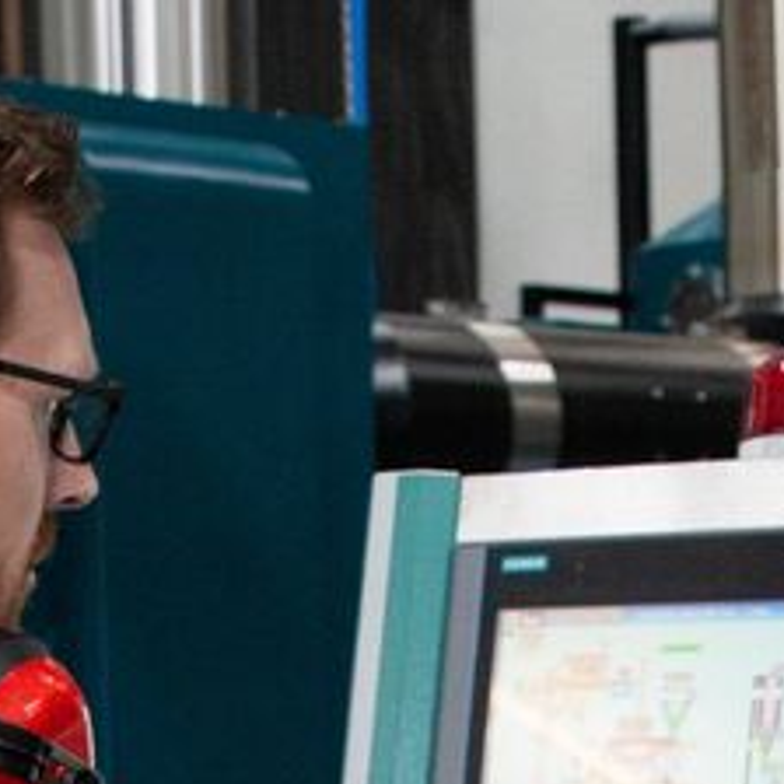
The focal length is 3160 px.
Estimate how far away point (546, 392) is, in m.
2.551
